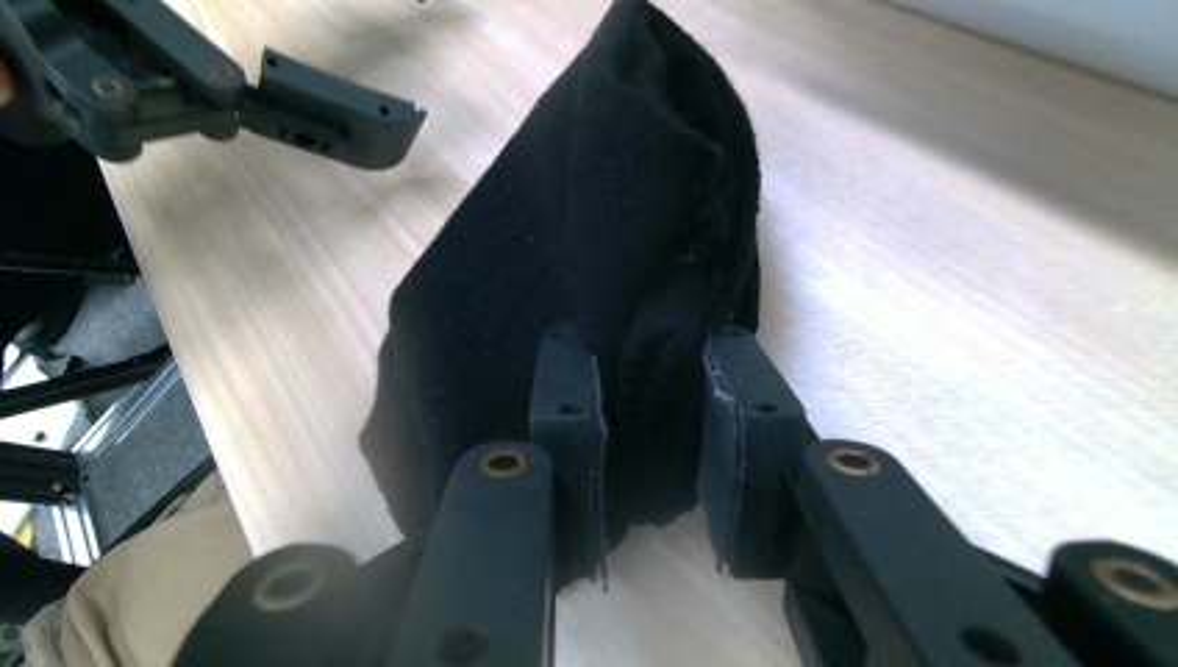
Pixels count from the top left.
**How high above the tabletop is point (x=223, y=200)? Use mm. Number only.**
0

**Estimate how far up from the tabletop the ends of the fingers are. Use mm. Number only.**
22

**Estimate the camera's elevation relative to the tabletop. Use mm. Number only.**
124

